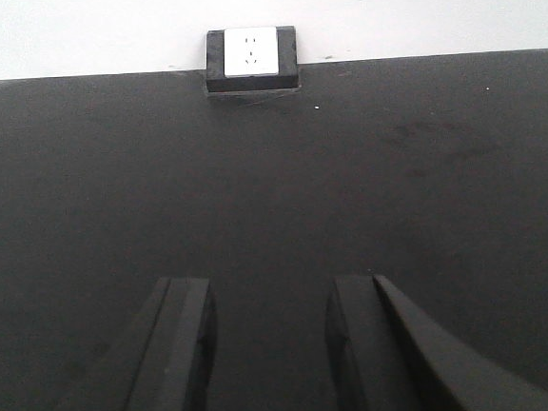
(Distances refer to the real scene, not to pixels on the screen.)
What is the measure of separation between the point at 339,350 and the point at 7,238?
51.4 centimetres

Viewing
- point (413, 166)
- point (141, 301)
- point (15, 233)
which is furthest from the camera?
point (413, 166)

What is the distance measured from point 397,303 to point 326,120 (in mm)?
581

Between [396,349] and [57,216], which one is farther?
[57,216]

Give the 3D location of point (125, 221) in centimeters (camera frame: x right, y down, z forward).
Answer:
(-16.6, 1.7, 52.4)

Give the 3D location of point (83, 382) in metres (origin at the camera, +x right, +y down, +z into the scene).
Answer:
(-0.032, 0.029, 0.080)

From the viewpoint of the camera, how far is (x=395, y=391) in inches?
3.18

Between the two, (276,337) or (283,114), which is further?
(283,114)

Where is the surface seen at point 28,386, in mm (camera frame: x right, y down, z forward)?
(-197, 145, 383)

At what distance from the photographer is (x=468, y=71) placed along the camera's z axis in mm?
743

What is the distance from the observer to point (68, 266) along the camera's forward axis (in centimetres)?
47.7

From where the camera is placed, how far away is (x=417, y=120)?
2.124ft

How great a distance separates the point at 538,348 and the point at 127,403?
1.310 feet

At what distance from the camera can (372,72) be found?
2.495 ft

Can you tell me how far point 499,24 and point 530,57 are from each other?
75 millimetres

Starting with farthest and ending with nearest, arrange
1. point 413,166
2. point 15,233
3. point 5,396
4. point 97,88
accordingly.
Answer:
point 97,88
point 413,166
point 15,233
point 5,396

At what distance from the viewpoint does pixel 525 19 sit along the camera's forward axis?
758mm

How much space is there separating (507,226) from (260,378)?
295 mm

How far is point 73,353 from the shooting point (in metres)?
0.403

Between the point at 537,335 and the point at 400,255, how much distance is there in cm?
12.9

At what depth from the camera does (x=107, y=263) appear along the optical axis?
0.478 metres

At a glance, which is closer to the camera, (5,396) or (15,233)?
(5,396)

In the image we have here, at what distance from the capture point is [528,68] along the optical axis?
739 mm
